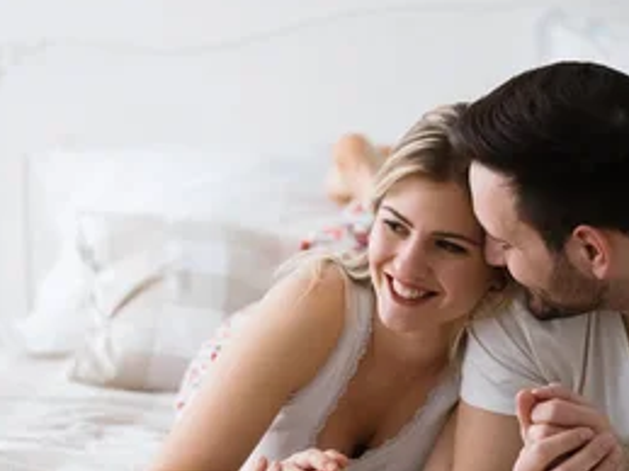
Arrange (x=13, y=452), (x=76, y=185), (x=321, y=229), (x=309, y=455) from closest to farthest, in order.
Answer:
1. (x=309, y=455)
2. (x=13, y=452)
3. (x=321, y=229)
4. (x=76, y=185)

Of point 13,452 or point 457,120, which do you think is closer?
point 457,120

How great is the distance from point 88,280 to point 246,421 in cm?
102

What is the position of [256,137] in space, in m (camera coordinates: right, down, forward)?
(-0.11, -0.19, 3.08)

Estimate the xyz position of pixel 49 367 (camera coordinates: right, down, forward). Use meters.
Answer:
(-0.45, 0.22, 2.71)

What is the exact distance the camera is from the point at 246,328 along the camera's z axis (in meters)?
1.69

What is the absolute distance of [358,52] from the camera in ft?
9.98

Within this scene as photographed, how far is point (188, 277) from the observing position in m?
2.48

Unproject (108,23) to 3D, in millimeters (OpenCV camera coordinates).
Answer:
(-400, -412, 3121)

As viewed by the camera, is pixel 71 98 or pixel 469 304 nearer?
pixel 469 304

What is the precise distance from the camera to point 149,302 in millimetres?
2493

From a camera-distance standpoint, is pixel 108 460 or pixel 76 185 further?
pixel 76 185

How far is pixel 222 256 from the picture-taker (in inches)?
98.0

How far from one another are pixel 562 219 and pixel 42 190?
1.84 meters

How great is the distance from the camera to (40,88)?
3149 mm

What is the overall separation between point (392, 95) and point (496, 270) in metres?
1.42

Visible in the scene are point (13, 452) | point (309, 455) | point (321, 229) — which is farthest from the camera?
point (321, 229)

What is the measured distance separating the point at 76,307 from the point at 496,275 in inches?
49.8

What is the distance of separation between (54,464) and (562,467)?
779mm

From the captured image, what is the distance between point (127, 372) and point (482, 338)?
0.95 metres

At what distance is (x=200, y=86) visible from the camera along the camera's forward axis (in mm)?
3103

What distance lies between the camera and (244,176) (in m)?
2.83

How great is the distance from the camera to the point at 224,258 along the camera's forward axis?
2.49 metres
